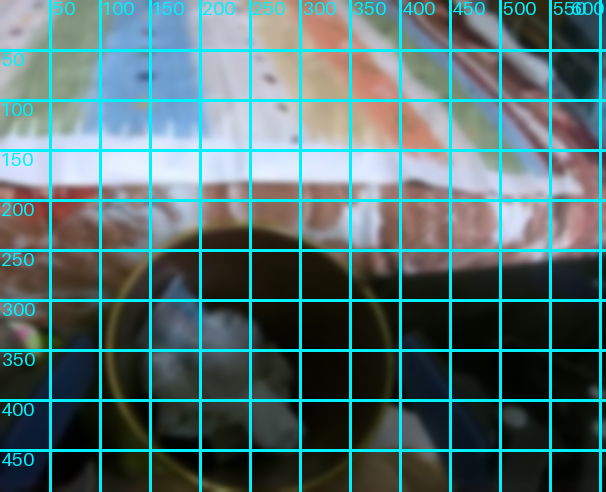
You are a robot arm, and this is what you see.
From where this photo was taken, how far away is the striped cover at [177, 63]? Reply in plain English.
Its depth is about 38.3 centimeters.

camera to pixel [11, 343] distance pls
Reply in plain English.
It's about 39.2 centimeters away.

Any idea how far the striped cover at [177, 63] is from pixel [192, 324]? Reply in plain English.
It comes to 30.9 centimeters.

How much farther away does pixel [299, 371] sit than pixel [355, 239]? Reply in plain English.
That's about 6.6 centimeters.

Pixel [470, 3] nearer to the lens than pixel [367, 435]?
nope

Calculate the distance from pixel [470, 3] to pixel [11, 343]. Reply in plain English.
Roughly 167.3 centimeters.

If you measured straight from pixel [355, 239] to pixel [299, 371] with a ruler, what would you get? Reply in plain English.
It comes to 19.6 centimeters.

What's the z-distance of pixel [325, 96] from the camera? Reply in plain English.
Close to 43.5 centimeters.

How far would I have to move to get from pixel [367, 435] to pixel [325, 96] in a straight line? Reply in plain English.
It comes to 37.4 centimeters.

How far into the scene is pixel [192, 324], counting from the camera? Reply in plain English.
Depth: 41.1 centimeters.

